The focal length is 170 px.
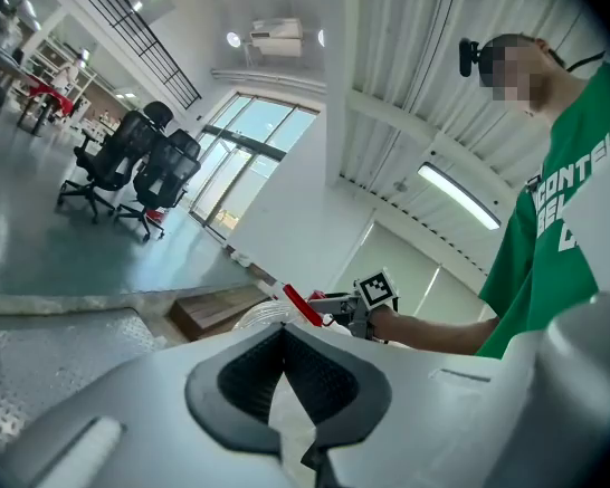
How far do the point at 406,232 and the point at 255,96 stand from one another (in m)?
6.08

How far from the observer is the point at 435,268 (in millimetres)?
3210

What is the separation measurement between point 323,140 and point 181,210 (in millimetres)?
3993

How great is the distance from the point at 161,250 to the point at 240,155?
3.81 metres

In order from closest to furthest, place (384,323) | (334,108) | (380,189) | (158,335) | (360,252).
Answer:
(384,323)
(158,335)
(334,108)
(380,189)
(360,252)

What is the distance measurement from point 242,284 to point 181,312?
1.28 metres

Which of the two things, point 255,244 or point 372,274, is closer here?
point 372,274

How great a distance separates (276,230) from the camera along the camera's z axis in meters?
3.40

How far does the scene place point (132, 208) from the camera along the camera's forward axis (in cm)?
135.9

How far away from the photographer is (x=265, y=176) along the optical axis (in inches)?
156.39

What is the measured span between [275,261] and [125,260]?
256.8 cm

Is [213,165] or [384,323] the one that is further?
[213,165]

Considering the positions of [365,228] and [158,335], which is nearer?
[158,335]

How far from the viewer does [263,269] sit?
129.60 inches

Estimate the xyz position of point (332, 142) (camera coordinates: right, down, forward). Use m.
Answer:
(0.417, -1.448, 2.218)

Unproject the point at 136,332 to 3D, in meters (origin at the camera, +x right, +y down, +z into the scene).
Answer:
(-0.924, 0.506, 0.610)

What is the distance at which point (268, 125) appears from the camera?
13.806ft

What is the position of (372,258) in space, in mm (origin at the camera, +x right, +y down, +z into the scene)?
(1362, 289, 3334)

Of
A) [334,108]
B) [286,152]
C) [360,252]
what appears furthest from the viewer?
[286,152]

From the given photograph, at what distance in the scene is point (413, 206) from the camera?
110.00 inches

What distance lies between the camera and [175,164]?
1.24m

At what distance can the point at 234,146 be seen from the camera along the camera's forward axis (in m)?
4.25

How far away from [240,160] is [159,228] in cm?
328.8
